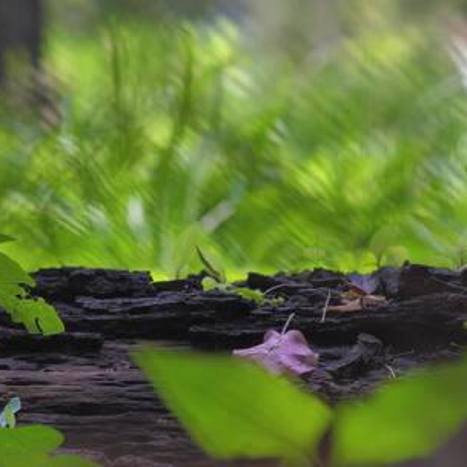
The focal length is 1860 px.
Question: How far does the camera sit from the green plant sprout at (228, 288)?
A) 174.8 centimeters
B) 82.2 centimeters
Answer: B

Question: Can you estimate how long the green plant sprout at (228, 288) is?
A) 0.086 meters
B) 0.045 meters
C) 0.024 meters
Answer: B

